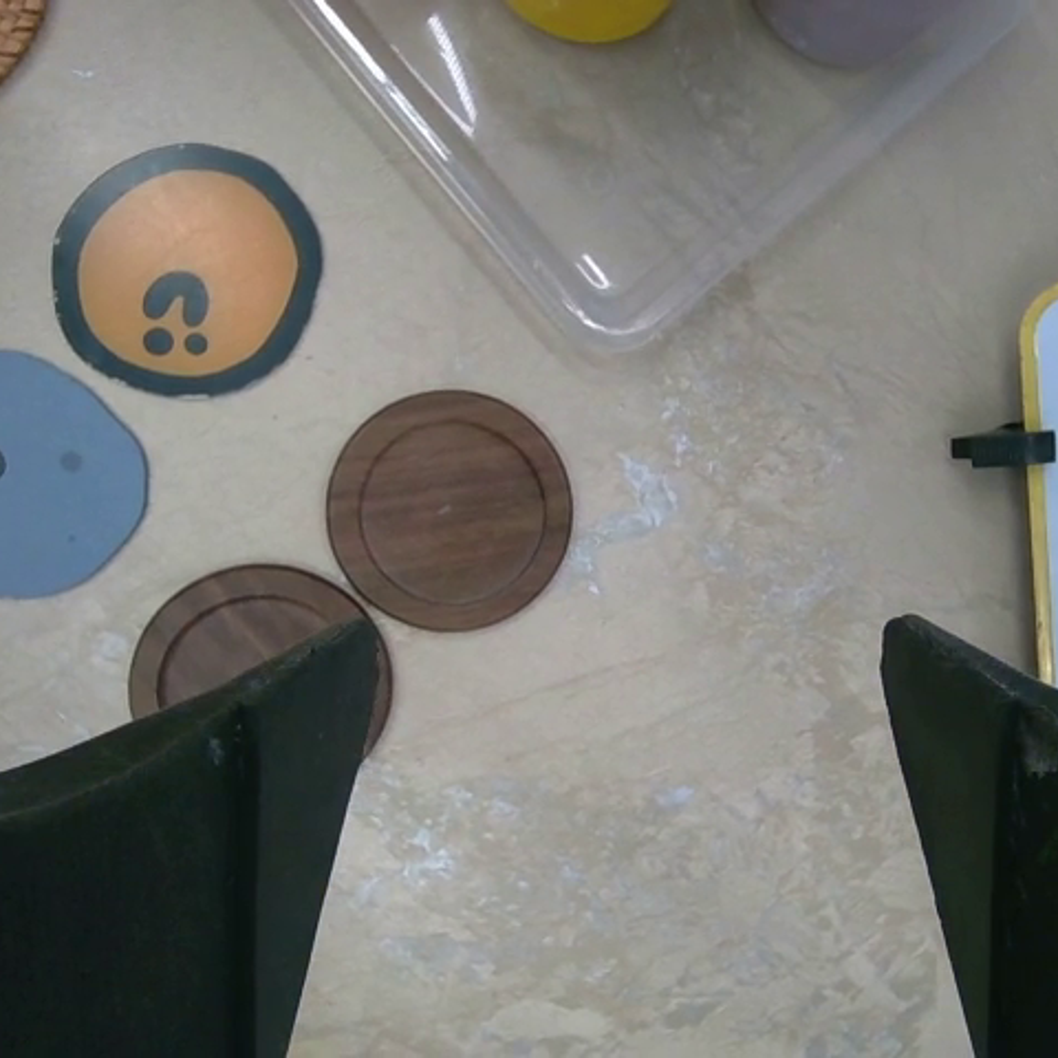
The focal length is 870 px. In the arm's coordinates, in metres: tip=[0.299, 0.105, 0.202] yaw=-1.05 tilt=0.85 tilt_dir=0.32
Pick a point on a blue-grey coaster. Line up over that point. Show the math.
Blue-grey coaster: at (29, 472)
Going straight down, the gripper lands at: (520, 552)
Offset right in the picture ≈ -0.168 m
Offset up in the picture ≈ 0.031 m
Picture right, in the arm's axes = (cos(yaw), sin(yaw)) = (cos(-1.05), sin(-1.05)) = (0.498, -0.867)
Picture up, in the arm's axes = (-sin(yaw), cos(yaw)) = (0.867, 0.498)
Move = offset right × picture right + offset up × picture up = -0.168 × (0.498, -0.867) + 0.031 × (0.867, 0.498) = (-0.057, 0.161) m
Target = tip + move = (0.299, 0.105) + (-0.057, 0.161) = (0.242, 0.266) m
Length of the move = √((-0.057)² + 0.161²) = 0.171 m
Lined up to begin with (within 0.02 m)? 0.171 ≥ 0.02, so no
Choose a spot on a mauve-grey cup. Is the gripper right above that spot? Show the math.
Mauve-grey cup: at (876, 34)
Going straight down, the gripper lands at: (520, 552)
Offset right in the picture ≈ 0.132 m
Offset up in the picture ≈ 0.195 m
Picture right, in the arm's axes = (cos(yaw), sin(yaw)) = (cos(-1.05), sin(-1.05)) = (0.498, -0.867)
Picture up, in the arm's axes = (-sin(yaw), cos(yaw)) = (0.867, 0.498)
Move = offset right × picture right + offset up × picture up = 0.132 × (0.498, -0.867) + 0.195 × (0.867, 0.498) = (0.235, -0.017) m
Target = tip + move = (0.299, 0.105) + (0.235, -0.017) = (0.534, 0.088) m
Length of the move = √(0.235² + (-0.017)²) = 0.236 m
Lined up (within 0.02 m)? 0.236 ≥ 0.02, so no
